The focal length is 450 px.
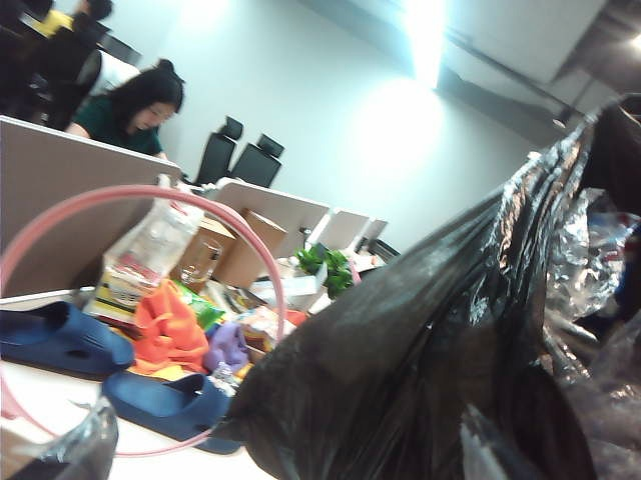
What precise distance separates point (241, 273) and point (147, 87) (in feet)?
3.069

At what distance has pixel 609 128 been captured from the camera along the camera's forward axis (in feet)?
1.268

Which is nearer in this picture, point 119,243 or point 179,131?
point 119,243

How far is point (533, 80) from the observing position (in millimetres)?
3776

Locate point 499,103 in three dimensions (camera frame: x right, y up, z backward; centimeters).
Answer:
(180.6, 146.7, -484.9)

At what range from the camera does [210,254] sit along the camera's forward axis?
1.077 m

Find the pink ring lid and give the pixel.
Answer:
[149, 191]

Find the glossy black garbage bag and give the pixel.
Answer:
(430, 349)

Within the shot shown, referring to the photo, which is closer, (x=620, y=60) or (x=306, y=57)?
(x=620, y=60)

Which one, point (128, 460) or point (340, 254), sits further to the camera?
point (340, 254)

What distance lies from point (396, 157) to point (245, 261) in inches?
151.43

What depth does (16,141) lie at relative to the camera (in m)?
0.632

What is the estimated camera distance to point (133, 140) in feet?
6.573

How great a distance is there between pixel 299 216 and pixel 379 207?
10.284 feet

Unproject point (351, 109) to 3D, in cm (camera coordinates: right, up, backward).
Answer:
(24.5, 147.4, -507.4)

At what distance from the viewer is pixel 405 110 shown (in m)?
4.992

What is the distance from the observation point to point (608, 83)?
11.312 ft

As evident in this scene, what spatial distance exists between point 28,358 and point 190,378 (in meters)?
0.262

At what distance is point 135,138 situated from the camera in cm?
201.2
